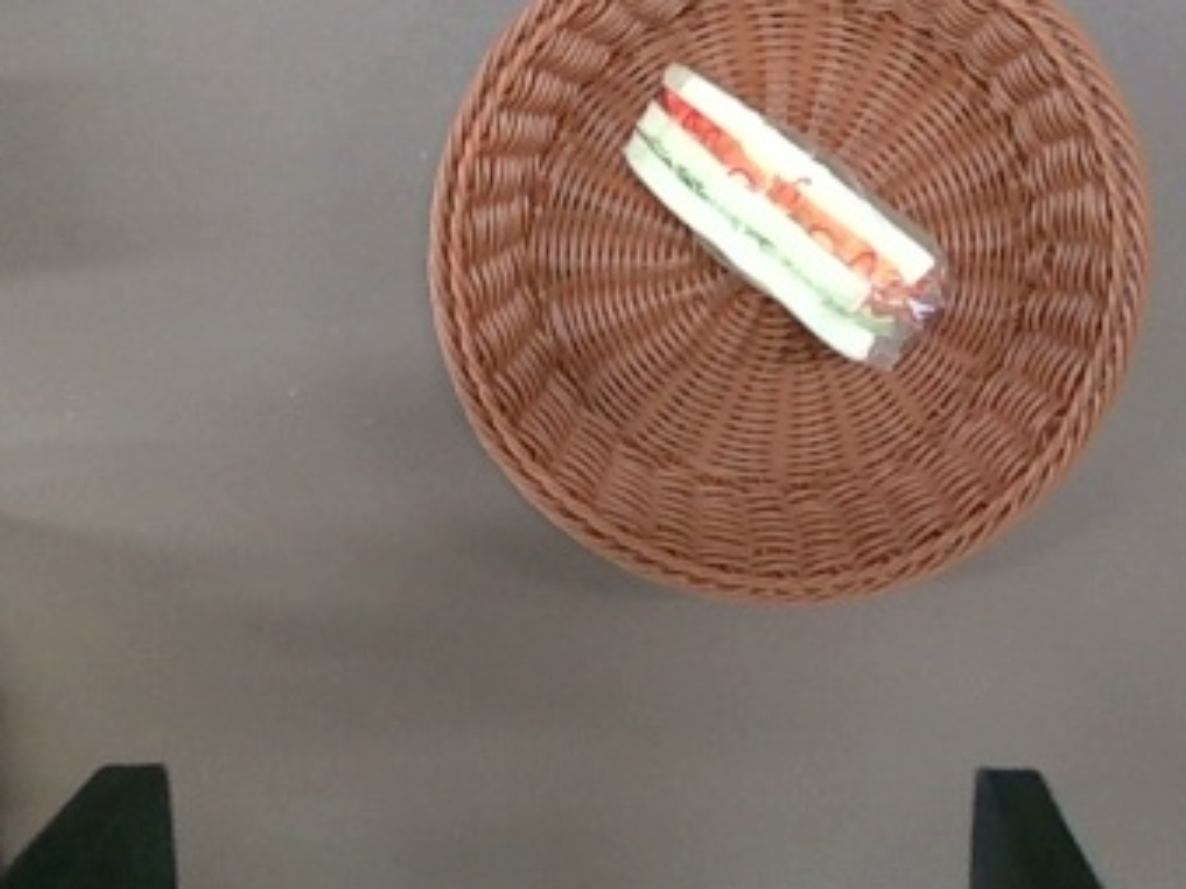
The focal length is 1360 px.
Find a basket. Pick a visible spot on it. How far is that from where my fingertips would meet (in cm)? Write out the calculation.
Where the fingertips would meet: pixel (584, 789), depth ≈ 16.3 cm
Basket: pixel (655, 404), depth ≈ 60.9 cm
Forward = object depth − fingertip depth = 60.9 − 16.3 = 44.6 cm
Right of the fingertips ≈ -0.1 cm
Down from the fingertips ≈ -3.0 cm
Distance = √(forward² + right² + down²) = √(44.6² + (-0.1)² + (-3.0)²) = 44.7 cm
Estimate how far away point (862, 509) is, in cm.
60.6
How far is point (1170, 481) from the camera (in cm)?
62.9
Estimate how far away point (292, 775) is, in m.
0.663
